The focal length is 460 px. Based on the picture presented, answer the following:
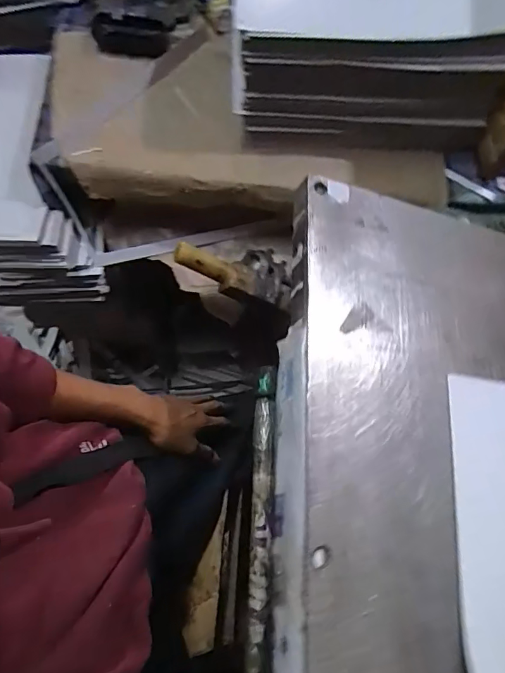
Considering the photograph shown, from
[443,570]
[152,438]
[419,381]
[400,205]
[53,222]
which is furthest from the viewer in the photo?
[53,222]

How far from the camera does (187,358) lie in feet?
4.153

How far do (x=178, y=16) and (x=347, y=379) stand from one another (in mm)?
732

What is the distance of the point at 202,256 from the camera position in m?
0.662

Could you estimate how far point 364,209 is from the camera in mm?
467

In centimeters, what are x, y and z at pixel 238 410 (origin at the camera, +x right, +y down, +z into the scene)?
(-1.8, 11.8, 70.7)

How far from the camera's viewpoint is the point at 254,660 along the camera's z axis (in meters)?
0.474

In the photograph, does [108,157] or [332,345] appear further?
[108,157]

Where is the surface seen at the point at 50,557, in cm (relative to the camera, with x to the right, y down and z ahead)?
(-16.8, 18.9, 39.2)

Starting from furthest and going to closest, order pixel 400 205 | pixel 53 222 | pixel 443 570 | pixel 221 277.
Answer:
pixel 53 222 > pixel 221 277 > pixel 400 205 > pixel 443 570

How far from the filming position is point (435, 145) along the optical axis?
2.329 ft

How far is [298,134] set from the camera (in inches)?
27.60

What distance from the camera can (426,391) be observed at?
0.427 m

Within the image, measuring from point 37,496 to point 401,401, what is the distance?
0.334 metres

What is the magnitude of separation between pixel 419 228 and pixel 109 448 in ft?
1.303

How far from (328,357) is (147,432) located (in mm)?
256

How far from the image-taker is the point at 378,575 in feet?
1.142

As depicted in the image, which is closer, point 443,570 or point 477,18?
point 443,570

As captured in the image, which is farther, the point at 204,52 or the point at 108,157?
the point at 204,52

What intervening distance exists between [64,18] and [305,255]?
0.706m

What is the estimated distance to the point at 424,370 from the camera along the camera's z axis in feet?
1.426

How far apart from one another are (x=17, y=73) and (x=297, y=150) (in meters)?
0.530

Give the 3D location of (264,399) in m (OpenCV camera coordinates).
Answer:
(0.018, 0.081, 0.564)
